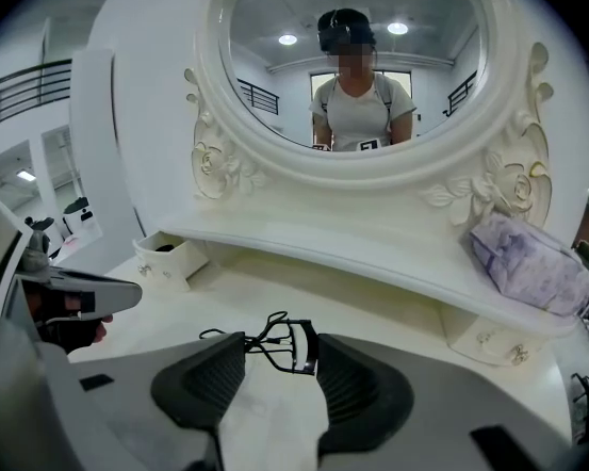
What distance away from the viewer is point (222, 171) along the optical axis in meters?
0.297

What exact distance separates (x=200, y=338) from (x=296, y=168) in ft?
0.863

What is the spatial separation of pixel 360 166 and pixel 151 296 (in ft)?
1.255

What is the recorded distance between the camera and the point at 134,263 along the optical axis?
29.7cm

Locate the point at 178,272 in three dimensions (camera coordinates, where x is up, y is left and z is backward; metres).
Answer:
(-0.052, 0.176, -0.205)

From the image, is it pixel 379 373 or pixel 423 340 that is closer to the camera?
pixel 379 373

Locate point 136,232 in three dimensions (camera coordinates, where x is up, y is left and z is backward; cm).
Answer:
(4.7, 99.7, -76.5)

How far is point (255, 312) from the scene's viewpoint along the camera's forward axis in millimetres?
195

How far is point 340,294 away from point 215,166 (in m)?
0.322

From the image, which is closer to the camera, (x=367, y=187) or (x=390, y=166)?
(x=390, y=166)

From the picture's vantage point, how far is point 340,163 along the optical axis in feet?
0.670

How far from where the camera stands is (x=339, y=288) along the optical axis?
23.4 centimetres

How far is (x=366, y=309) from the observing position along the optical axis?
0.641ft

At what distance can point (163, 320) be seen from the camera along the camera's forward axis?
16.9 centimetres

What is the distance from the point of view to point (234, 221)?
25.2cm

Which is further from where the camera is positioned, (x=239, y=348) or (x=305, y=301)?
(x=305, y=301)

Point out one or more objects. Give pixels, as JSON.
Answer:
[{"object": "curler", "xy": [289, 355]}]

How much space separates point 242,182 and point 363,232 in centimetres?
23.5
